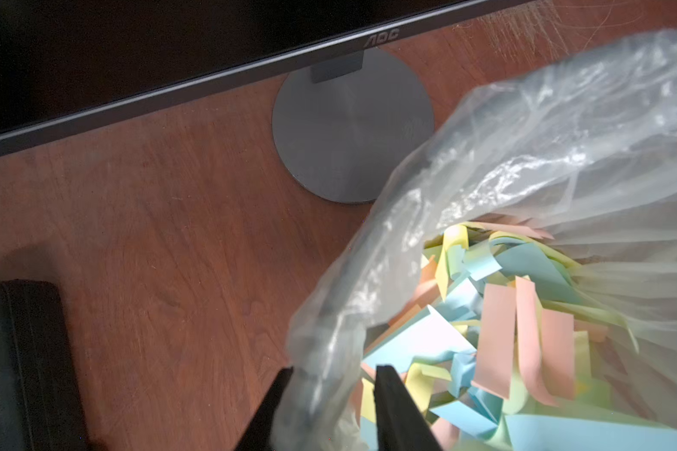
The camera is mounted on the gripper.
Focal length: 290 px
The camera sees the yellow note at (x=421, y=375) at a depth of 0.182 m.
From the lens, the blue note at (x=570, y=439) is about 0.158 m away.
Side to side, the width of the pink note at (x=496, y=341) is about 0.020 m.
